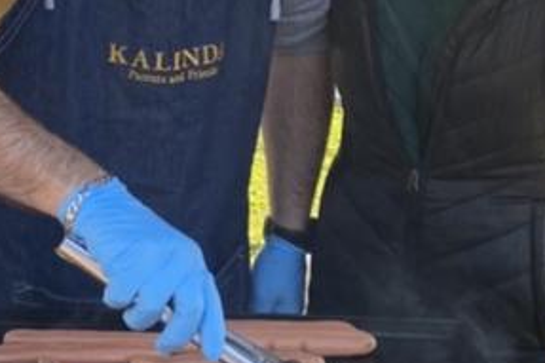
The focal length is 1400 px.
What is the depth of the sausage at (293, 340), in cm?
243.2
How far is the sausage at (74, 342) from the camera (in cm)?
235.7
